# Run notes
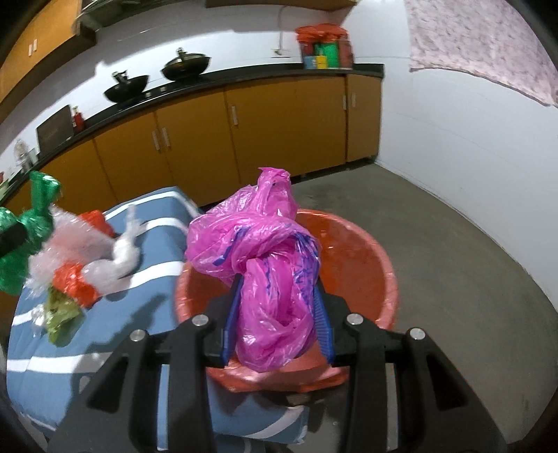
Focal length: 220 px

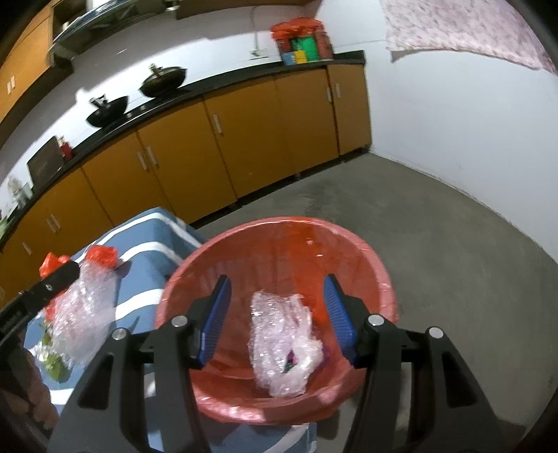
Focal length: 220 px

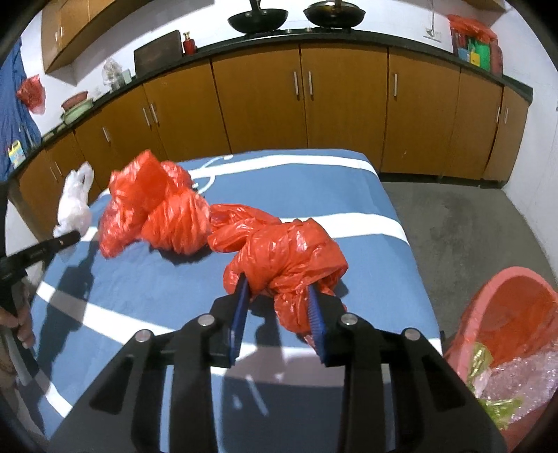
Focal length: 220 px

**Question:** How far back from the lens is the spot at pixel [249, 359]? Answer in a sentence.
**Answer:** The camera's distance to the spot at pixel [249, 359] comes out to 12.9 cm.

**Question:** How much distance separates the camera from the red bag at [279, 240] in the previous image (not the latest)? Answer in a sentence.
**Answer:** The red bag at [279, 240] in the previous image (not the latest) sits 33.7 cm from the camera.

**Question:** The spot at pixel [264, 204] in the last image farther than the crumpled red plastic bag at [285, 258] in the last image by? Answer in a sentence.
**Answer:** Compared with the crumpled red plastic bag at [285, 258] in the last image, the spot at pixel [264, 204] in the last image is farther from the lens by 14.3 cm.

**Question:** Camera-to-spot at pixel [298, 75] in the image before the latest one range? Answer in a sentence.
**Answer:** Along the camera's viewing axis, the spot at pixel [298, 75] in the image before the latest one is 101.6 cm out.

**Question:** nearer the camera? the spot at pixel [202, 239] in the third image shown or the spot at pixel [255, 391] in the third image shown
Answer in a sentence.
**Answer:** Checking the spot at pixel [202, 239] in the third image shown against the spot at pixel [255, 391] in the third image shown, the one with less depth is the spot at pixel [255, 391] in the third image shown.

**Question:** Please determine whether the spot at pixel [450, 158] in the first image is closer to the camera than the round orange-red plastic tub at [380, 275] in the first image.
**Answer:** no

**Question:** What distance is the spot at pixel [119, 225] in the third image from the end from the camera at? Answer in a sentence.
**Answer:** The depth of the spot at pixel [119, 225] in the third image from the end is 38.6 cm.

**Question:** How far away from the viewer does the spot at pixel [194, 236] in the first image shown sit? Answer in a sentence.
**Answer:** The spot at pixel [194, 236] in the first image shown sits 12.3 cm from the camera.

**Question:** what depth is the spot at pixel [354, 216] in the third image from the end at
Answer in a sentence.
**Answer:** The estimated depth of the spot at pixel [354, 216] in the third image from the end from the camera is 111.6 cm.

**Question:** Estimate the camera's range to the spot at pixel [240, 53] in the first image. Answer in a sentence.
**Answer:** The distance between the lens and the spot at pixel [240, 53] in the first image is 120.6 cm.

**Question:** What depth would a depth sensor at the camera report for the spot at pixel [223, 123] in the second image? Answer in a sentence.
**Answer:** The spot at pixel [223, 123] in the second image has a depth from the camera of 100.3 cm.

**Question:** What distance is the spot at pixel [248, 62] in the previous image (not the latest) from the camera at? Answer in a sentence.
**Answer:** In camera coordinates, the spot at pixel [248, 62] in the previous image (not the latest) has a depth of 129.5 cm.

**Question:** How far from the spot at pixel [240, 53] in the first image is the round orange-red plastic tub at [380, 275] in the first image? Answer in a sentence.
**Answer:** The round orange-red plastic tub at [380, 275] in the first image and the spot at pixel [240, 53] in the first image sit about 173.1 cm from each other.

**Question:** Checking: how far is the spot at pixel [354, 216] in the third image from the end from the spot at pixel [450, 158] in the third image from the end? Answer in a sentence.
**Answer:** Measured point to point, the spot at pixel [354, 216] in the third image from the end and the spot at pixel [450, 158] in the third image from the end are 77.3 cm apart.

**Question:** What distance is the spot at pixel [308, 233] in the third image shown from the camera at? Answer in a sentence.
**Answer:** The camera sees the spot at pixel [308, 233] in the third image shown at a depth of 11.0 cm.

